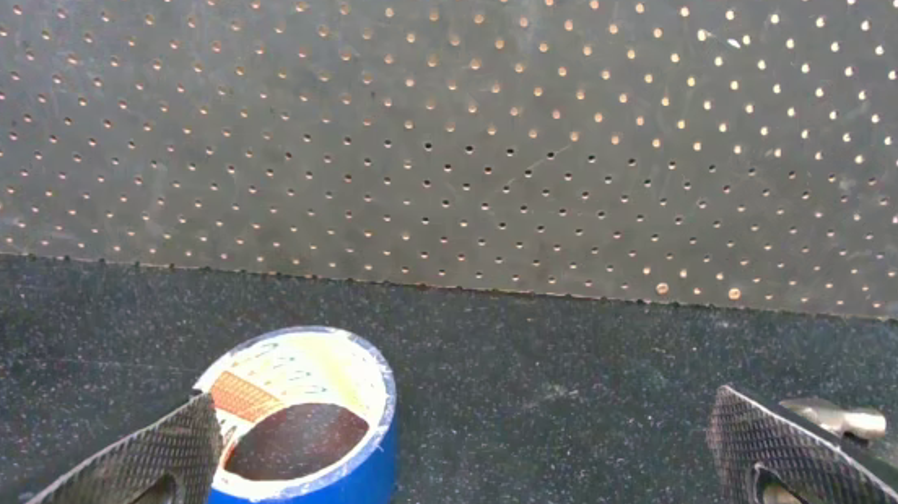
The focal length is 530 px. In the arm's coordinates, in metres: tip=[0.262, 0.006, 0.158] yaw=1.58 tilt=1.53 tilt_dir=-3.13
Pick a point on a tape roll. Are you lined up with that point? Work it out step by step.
Tape roll: pixel (300, 423)
Spot straight below the gripper: below the picture
Gap right in the picture ≈ -0.079 m
Gap up in the picture ≈ 0.115 m
Picture right, in the arm's axes = (cos(yaw), sin(yaw)) = (cos(1.58), sin(1.58)) = (-0.009, 1.000)
Picture up, in the arm's axes = (-sin(yaw), cos(yaw)) = (-1.000, -0.009)
Move = gap right · picture right + gap up · picture up = -0.079 · (-0.009, 1.000) + 0.115 · (-1.000, -0.009) = (-0.114, -0.080) m
New position = tip + move = (0.262, 0.006) + (-0.114, -0.080) = (0.148, -0.074) m
Distance to move = √((-0.114)² + (-0.080)²) = 0.139 m
Lined up (within 0.02 m)? 0.139 ≥ 0.02, so no
